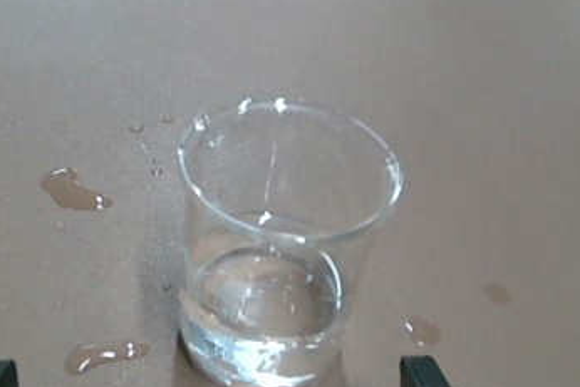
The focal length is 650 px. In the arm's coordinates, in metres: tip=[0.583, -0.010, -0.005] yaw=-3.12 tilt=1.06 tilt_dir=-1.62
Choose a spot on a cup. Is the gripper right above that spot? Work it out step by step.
Cup: pixel (290, 181)
Where the gripper would land: (211, 374)
Error right in the image: about 0.026 m
Error up in the image: about 0.081 m
Image right, in the arm's axes = (cos(yaw), sin(yaw)) = (cos(-3.12), sin(-3.12)) = (-1.000, -0.022)
Image up, in the arm's axes = (-sin(yaw), cos(yaw)) = (0.022, -1.000)
Move = error right * image right + error up * image up = 0.026 * (-1.000, -0.022) + 0.081 * (0.022, -1.000) = (-0.024, -0.082) m
Goal = tip + move = (0.583, -0.010) + (-0.024, -0.082) = (0.559, -0.092) m
Distance to move = sqrt((-0.024)^2 + (-0.082)^2) = 0.085 m
Lined up (within 0.02 m)? 0.085 >= 0.02, so no
